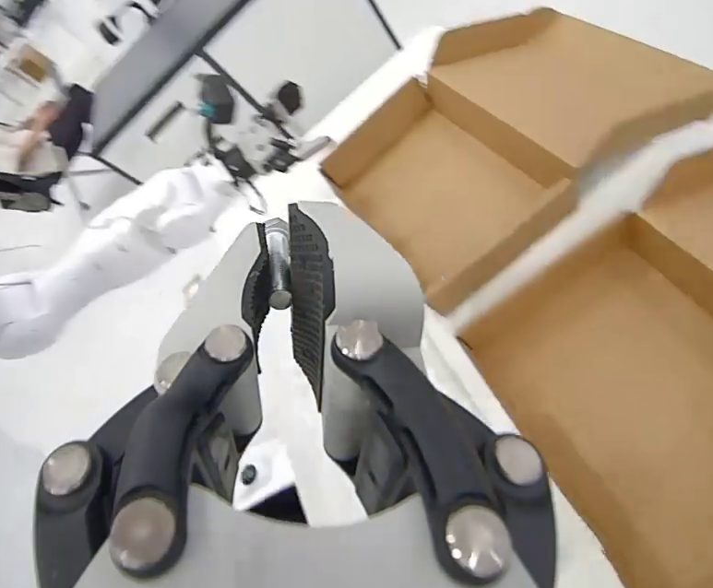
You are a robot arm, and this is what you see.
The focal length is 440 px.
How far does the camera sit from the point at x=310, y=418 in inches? 24.7 in
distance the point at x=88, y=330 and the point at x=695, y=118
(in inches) 109.9 in
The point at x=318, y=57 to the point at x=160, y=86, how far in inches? 14.7 in
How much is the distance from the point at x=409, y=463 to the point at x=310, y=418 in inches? 22.7 in
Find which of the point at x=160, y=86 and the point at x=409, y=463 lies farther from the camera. the point at x=160, y=86
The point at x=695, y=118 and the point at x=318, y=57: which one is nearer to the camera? the point at x=695, y=118
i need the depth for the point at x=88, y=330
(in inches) 97.1 in
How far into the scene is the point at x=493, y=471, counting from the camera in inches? 3.0 in
